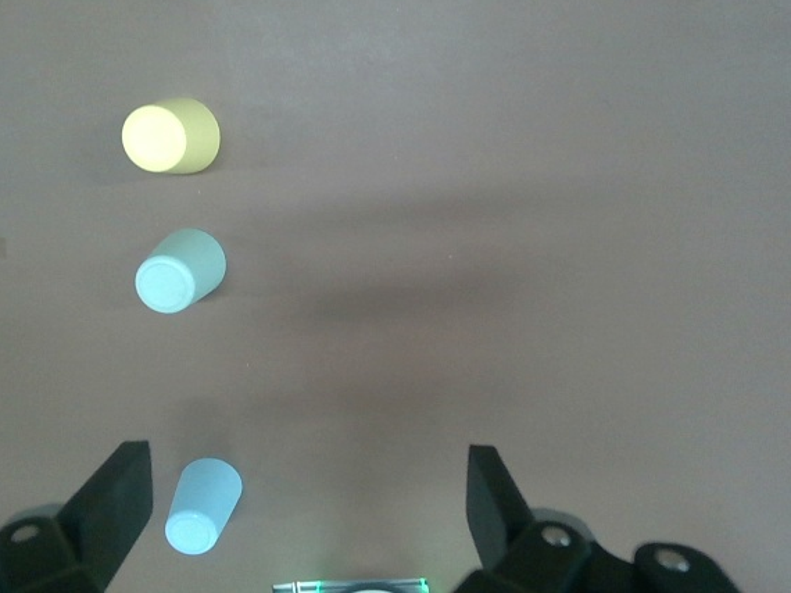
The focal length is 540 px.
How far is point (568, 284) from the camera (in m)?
0.572
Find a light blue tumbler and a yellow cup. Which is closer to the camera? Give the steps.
Light blue tumbler: pixel (210, 488), depth: about 59.4 cm
Yellow cup: pixel (169, 135), depth: about 46.2 cm
Depths: 46.2 < 59.4
Closer to the camera: yellow cup
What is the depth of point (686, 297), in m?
0.573
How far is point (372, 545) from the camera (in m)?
0.665
